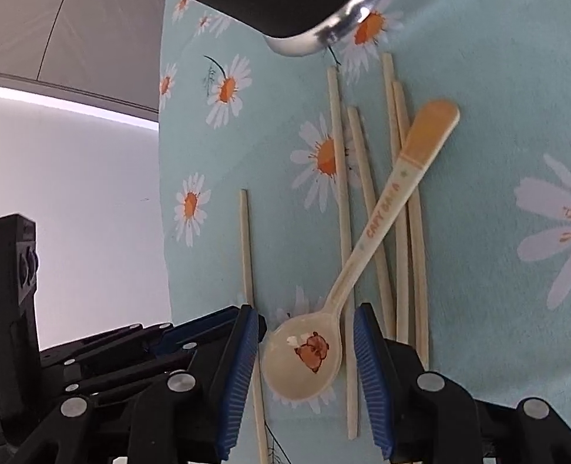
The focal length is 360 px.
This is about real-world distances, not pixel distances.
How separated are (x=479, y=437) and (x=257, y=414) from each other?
0.579ft

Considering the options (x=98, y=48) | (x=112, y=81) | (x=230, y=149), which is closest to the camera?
(x=230, y=149)

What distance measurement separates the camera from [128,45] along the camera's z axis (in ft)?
3.963

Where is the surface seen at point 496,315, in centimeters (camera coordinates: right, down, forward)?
(7.8, 3.1, 11.5)

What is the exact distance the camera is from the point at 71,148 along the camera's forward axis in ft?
4.441

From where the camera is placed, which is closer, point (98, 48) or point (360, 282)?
point (360, 282)

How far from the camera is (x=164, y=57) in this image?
1.331 ft

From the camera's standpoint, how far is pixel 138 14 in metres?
1.093

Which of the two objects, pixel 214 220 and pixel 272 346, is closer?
pixel 272 346

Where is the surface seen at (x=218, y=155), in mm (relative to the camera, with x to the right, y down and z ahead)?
(-51, -58, 268)

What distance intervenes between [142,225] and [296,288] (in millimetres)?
1450

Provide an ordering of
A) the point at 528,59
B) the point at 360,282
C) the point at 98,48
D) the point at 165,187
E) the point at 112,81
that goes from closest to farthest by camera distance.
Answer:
the point at 528,59
the point at 360,282
the point at 165,187
the point at 98,48
the point at 112,81

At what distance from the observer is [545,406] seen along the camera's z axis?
62mm

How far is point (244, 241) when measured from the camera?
228 mm

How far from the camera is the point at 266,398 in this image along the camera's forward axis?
0.667 feet

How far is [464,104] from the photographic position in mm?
130

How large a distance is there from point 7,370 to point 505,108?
8.50 inches

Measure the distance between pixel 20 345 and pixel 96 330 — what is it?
131.8cm

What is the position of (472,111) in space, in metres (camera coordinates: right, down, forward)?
(0.076, -0.049, 0.128)

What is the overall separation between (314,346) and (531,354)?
10.6 cm

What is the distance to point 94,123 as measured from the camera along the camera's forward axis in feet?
4.806

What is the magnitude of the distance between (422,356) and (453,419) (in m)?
0.072
